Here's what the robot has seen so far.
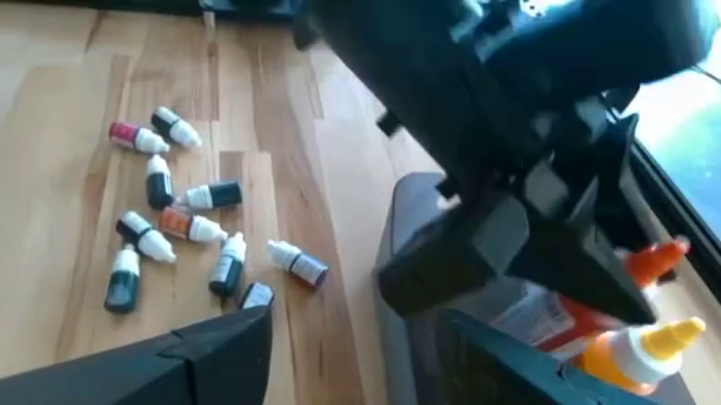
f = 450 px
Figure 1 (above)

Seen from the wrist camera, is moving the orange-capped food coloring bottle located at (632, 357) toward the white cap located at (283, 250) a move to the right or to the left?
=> Left
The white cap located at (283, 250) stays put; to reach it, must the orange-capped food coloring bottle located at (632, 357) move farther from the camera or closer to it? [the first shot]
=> Farther
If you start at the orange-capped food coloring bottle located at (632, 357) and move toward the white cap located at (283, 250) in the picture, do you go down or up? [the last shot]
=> Up
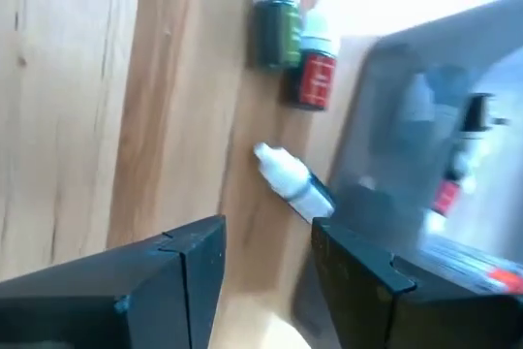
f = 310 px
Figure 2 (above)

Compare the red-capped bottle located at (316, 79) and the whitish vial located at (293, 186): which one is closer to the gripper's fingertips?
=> The whitish vial
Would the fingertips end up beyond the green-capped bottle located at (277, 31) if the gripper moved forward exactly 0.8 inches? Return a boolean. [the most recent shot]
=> False
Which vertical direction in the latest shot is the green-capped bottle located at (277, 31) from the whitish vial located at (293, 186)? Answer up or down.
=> Up
